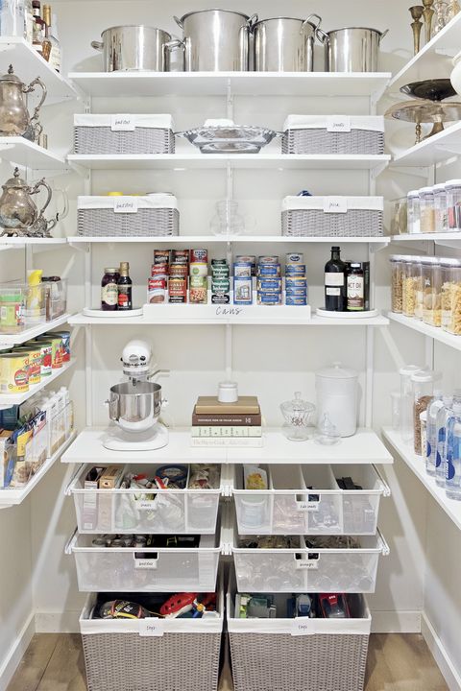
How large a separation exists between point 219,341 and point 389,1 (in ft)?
4.90

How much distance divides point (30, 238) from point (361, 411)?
1.49 meters

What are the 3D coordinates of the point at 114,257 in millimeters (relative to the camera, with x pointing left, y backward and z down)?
(471, -2799, -357)

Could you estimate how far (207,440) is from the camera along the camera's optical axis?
2512 mm

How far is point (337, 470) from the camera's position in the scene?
2.86 meters

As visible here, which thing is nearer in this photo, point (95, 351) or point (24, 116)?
point (24, 116)

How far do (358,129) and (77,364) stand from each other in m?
1.44

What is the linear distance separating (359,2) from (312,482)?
6.33 ft

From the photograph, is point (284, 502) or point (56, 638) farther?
point (56, 638)

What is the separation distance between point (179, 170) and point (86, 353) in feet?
2.73

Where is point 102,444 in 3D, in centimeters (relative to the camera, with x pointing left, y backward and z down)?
(48, -256, 37)

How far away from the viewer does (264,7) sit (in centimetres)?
271

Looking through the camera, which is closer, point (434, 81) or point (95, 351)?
point (434, 81)

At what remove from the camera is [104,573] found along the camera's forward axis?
2.44 m

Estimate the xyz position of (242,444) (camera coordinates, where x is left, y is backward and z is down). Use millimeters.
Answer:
(-44, -2500, 361)

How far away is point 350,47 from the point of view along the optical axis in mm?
2500

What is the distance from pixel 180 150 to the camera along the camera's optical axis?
274cm

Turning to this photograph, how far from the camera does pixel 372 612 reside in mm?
2883

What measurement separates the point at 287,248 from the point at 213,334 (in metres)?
0.46

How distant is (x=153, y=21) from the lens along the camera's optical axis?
2738 millimetres

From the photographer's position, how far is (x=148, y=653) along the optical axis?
2.42 m
